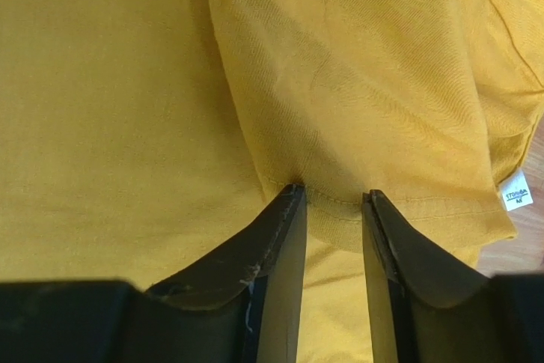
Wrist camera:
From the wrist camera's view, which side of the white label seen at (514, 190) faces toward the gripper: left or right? left
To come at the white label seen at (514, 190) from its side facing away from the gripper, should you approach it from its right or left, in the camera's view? right
